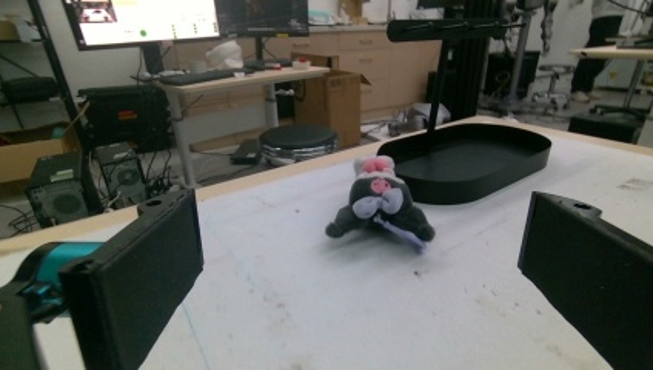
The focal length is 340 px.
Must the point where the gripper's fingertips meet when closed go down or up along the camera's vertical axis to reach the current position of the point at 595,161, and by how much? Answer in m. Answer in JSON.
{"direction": "up", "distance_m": 0.043}

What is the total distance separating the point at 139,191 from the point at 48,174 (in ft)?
1.105

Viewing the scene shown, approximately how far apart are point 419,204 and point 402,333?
0.189m

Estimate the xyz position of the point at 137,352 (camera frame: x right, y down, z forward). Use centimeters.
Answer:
(-3.6, 3.2, 6.3)

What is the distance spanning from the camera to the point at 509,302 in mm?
247

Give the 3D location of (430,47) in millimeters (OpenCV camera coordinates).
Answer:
(1008, -1342, 3240)

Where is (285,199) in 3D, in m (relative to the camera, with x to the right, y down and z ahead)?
(-0.050, 0.018, 0.407)

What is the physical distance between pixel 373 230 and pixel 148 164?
2.416 m

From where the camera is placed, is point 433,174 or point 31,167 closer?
point 433,174

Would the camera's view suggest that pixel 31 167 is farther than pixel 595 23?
No

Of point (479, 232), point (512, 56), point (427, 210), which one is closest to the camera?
point (479, 232)

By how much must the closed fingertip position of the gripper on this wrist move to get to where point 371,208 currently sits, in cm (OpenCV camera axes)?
(3.0, 1.4, 18.3)

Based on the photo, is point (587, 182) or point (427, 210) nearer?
point (427, 210)

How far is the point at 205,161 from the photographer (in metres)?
2.397

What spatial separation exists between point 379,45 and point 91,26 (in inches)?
86.46

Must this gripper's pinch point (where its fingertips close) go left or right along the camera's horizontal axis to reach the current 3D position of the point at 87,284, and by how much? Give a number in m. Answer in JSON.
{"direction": "left", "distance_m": 0.048}

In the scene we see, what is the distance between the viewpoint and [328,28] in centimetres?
257.5

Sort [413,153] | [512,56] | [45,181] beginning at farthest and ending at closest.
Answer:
1. [512,56]
2. [45,181]
3. [413,153]

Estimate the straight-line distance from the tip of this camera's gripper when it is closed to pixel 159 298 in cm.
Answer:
6.4

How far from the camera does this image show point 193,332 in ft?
0.759

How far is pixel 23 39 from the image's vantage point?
211.3cm

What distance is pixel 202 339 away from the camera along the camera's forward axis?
0.741ft

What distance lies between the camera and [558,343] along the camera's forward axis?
0.707 feet

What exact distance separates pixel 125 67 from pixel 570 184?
117.09 inches

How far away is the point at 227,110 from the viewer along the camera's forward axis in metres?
1.880

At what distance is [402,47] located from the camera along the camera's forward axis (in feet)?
9.984

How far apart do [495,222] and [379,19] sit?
3.173 meters
